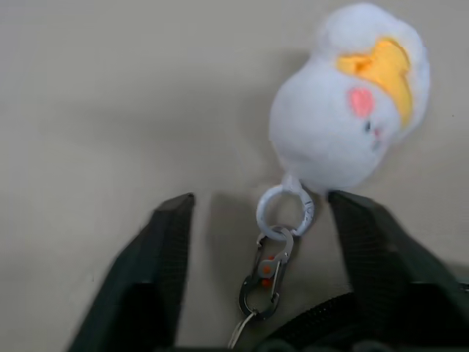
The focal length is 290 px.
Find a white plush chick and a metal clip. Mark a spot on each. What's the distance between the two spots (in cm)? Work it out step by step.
White plush chick: at (345, 110), depth: about 8.7 cm
Metal clip: at (265, 279), depth: about 10.3 cm
Difference across the image: about 6.1 cm
Depth difference = 10.3 - 8.7 = 1.6 cm
Straight-line distance = sqrt(difference across the image^2 + depth difference^2) = sqrt(6.1^2 + 1.6^2) = 6.3 cm
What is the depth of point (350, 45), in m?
0.097
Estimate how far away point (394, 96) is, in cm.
9.4
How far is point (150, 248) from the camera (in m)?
0.070
